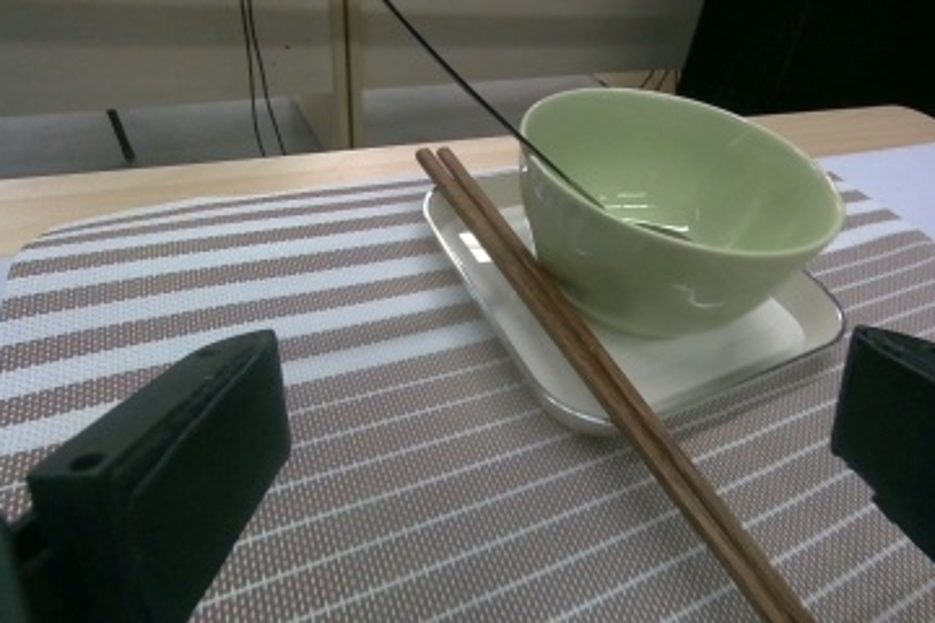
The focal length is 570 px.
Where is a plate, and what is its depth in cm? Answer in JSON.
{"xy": [681, 369], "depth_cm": 22.1}
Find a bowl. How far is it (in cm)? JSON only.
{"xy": [681, 167], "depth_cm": 26.1}
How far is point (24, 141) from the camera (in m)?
1.41
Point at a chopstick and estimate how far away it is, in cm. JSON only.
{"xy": [699, 504], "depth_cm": 16.3}
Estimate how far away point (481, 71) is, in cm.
150.8
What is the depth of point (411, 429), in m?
0.19
